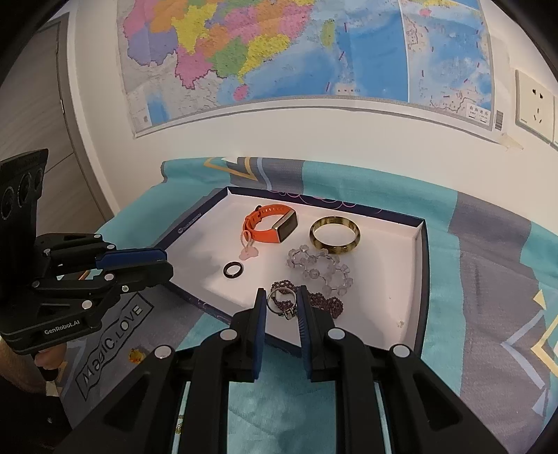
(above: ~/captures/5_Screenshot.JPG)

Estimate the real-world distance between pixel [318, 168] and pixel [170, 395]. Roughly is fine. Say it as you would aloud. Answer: thirty-four centimetres
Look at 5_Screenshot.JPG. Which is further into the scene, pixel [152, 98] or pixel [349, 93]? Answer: pixel [152, 98]
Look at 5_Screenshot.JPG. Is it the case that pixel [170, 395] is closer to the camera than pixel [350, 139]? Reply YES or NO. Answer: YES
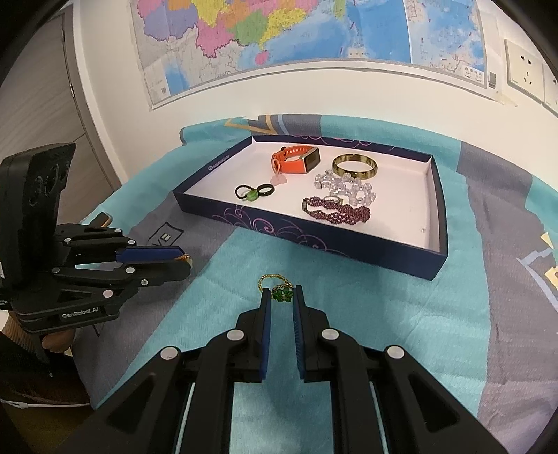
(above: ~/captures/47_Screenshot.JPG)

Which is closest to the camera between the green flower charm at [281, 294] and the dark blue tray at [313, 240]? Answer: the green flower charm
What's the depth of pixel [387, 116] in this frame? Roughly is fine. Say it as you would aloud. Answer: twenty-eight centimetres
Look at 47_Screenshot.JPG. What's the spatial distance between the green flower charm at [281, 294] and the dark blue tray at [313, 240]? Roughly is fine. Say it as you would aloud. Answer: six centimetres
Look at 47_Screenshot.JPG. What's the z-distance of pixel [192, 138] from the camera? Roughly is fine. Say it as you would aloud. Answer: fifty-two centimetres
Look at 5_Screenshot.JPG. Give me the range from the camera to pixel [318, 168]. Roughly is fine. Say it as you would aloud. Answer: thirty-three centimetres
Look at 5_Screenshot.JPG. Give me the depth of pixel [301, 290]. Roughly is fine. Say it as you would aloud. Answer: eleven centimetres
